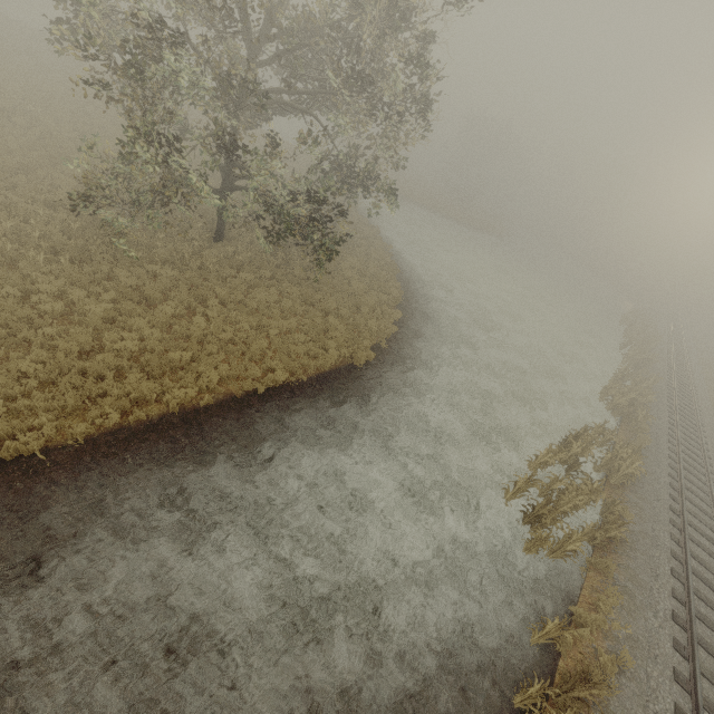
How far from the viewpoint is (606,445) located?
1753 centimetres

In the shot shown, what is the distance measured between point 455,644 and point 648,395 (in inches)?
872

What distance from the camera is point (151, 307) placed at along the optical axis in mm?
12852

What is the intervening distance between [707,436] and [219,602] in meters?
30.3

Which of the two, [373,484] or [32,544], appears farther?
[373,484]

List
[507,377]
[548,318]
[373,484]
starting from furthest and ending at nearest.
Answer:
[548,318] > [507,377] > [373,484]

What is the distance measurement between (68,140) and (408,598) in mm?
26993

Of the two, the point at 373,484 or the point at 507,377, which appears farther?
the point at 507,377

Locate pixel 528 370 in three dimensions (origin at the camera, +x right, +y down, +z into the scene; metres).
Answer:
(10.60, 0.86, 22.09)

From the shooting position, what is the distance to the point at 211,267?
596 inches

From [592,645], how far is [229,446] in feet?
36.7

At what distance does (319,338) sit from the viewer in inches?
582

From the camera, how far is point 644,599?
11.1 metres

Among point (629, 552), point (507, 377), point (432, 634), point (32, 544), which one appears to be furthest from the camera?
point (507, 377)

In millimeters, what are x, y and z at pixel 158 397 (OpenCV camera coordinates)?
(-5677, 1167, 10234)

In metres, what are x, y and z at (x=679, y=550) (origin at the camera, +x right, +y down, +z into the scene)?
(12.06, 7.23, 13.33)

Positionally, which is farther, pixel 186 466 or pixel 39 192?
pixel 39 192

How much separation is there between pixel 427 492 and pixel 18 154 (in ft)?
76.1
